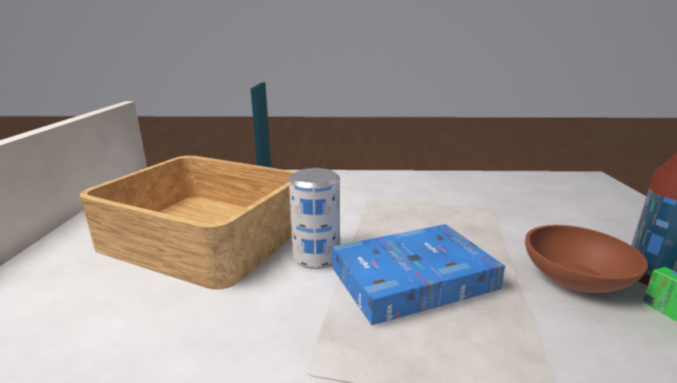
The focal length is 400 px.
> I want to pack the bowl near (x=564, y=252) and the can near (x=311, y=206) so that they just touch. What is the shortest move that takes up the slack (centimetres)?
24.0 centimetres
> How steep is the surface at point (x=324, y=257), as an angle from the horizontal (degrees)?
90 deg
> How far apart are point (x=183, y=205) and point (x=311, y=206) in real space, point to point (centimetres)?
32.1 centimetres
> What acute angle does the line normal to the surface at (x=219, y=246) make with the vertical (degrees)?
90 deg
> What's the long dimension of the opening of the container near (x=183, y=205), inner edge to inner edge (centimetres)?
23.8 centimetres
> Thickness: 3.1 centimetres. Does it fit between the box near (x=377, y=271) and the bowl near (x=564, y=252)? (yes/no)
yes
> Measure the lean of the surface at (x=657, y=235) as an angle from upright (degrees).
0 deg
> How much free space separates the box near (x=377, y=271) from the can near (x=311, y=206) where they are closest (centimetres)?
0.6 centimetres
